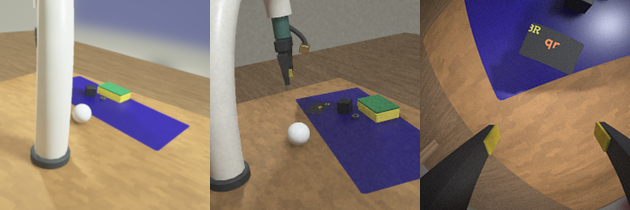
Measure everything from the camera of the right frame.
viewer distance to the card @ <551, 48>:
150mm.
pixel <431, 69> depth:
1170mm.
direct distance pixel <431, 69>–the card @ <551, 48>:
1725mm.
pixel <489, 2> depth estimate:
135mm.
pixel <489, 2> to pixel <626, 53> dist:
258mm.
